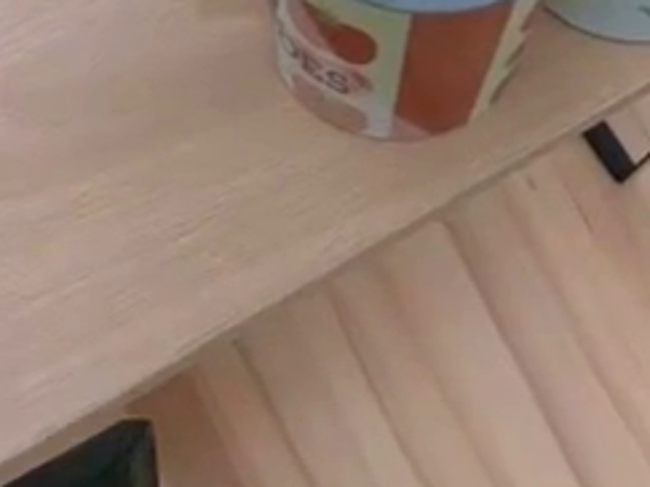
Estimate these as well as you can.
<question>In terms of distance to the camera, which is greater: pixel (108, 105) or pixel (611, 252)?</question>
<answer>pixel (611, 252)</answer>
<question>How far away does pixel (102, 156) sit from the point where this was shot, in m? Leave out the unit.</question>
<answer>0.207</answer>
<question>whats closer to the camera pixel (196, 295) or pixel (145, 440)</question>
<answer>pixel (145, 440)</answer>
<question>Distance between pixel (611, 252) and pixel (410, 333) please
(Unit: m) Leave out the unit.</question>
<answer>0.090</answer>
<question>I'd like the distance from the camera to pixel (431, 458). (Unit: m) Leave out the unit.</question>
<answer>0.327</answer>
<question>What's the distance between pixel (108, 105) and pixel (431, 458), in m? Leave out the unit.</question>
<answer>0.188</answer>
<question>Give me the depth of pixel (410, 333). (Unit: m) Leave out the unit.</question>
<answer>0.341</answer>
